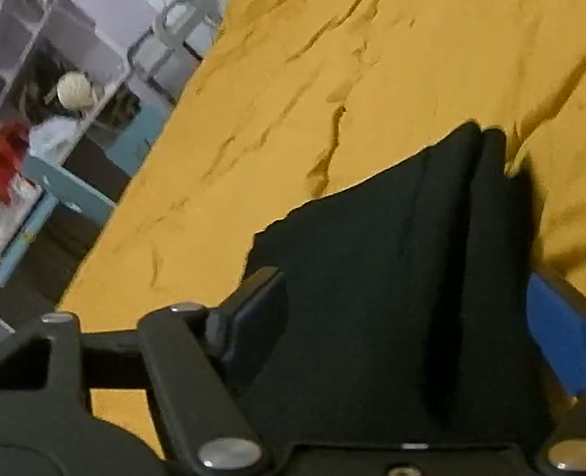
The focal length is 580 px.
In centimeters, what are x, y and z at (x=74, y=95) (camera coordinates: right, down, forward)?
(-84.4, -50.5, 210.2)

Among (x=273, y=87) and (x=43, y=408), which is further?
(x=273, y=87)

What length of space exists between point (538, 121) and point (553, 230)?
0.340 ft

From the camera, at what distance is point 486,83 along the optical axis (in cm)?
40.8

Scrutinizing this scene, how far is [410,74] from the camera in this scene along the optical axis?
54.1 centimetres

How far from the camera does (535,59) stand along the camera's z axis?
0.37m

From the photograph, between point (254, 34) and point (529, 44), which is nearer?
point (529, 44)

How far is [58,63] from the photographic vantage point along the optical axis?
2.67 meters

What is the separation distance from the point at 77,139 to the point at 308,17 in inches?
53.62

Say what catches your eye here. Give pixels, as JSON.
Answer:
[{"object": "black garment", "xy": [403, 269]}]

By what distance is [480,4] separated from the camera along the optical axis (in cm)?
51.5

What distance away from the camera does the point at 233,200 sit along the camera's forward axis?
726mm

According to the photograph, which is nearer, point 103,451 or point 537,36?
point 103,451

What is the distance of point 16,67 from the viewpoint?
2565mm

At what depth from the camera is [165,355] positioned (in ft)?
0.29

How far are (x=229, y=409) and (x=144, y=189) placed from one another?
1147mm

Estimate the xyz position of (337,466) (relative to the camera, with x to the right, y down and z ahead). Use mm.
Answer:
(4, 25, 62)

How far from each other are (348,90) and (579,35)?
370 millimetres
